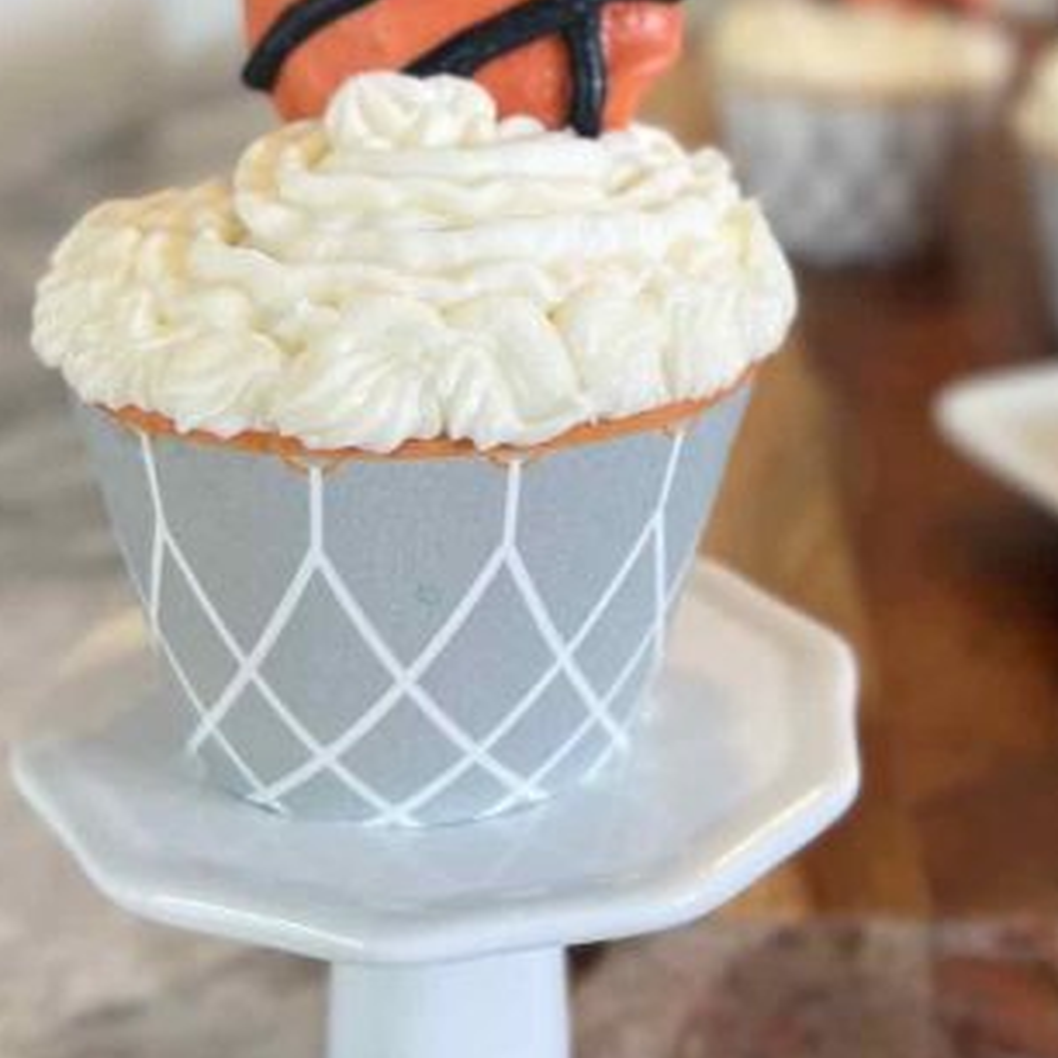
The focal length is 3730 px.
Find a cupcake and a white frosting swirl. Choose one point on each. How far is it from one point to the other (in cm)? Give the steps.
Cupcake: pixel (430, 312), depth ≈ 38.2 cm
White frosting swirl: pixel (423, 278), depth ≈ 38.7 cm
Offset across the image ≈ 0.4 cm
Depth offset = 38.7 − 38.2 = 0.5 cm
Distance = √(offset across the image² + depth offset²) = √(0.4² + 0.5²) = 0.6 cm
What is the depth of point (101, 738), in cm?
42.0
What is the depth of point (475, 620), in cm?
39.5
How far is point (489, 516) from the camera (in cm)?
38.8
